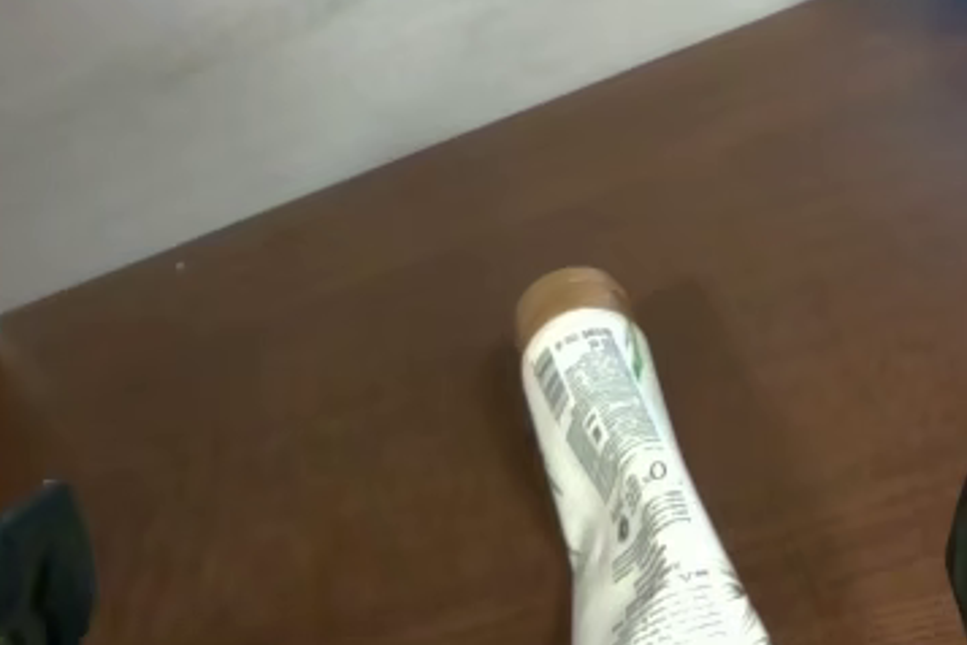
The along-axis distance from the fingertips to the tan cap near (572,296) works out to 21.1 cm.
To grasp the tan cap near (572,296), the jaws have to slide right.
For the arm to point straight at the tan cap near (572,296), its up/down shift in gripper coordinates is 9.9 cm down.
